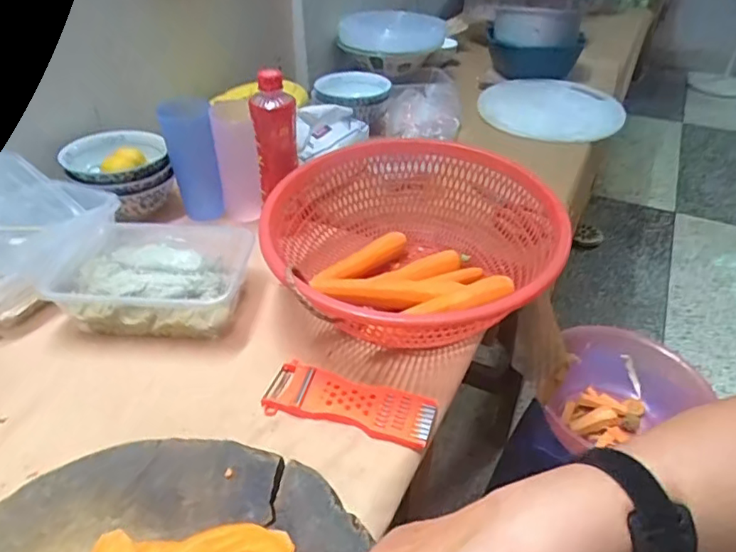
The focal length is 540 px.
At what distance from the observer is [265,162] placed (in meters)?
0.735

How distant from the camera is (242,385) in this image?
571 mm

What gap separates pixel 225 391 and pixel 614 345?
2.123 ft

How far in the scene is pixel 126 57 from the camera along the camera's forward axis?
0.831m

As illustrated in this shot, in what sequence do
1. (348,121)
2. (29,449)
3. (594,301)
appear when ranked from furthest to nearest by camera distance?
(594,301), (348,121), (29,449)

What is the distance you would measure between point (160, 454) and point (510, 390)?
1010 mm

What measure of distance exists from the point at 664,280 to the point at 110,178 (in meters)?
2.019

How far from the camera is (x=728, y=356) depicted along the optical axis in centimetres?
175.5

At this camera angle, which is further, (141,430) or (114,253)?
(114,253)

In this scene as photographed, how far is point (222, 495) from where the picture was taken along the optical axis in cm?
43.9

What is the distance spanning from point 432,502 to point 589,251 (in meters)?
1.445

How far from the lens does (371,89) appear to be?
1.093 m

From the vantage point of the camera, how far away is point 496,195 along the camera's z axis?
734mm

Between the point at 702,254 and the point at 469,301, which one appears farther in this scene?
the point at 702,254

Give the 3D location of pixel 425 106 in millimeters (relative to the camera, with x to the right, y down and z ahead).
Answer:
(109, -321, 1030)

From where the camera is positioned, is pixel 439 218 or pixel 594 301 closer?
pixel 439 218

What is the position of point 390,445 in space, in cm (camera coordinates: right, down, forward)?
(2.1, 16.2, 52.1)

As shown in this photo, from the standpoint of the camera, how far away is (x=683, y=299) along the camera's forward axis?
6.596 feet

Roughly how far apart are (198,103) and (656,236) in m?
2.293

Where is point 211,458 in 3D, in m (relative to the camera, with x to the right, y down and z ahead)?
(-0.132, 0.154, 0.463)

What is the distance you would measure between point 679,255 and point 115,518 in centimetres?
237.8

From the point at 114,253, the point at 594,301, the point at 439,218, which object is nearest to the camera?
the point at 114,253

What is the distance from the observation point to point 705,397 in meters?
0.846
